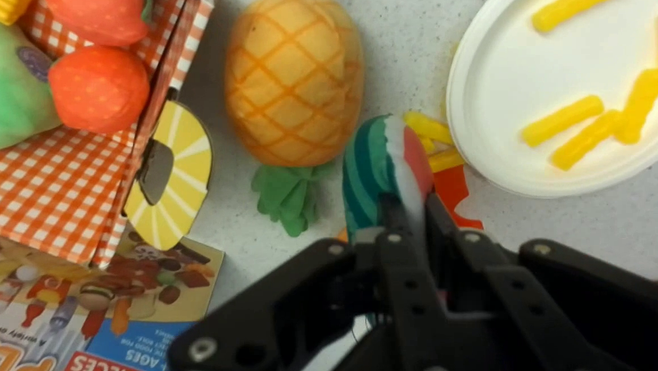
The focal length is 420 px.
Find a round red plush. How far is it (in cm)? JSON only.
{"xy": [100, 89], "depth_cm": 23.1}
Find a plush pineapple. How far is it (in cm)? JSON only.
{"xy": [295, 80], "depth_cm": 20.9}
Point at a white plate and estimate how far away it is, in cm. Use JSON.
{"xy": [559, 71], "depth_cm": 27.6}
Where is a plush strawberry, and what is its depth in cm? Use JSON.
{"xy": [97, 1], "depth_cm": 20.8}
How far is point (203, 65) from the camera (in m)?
0.28
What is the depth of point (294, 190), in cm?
31.3
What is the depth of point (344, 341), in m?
0.43
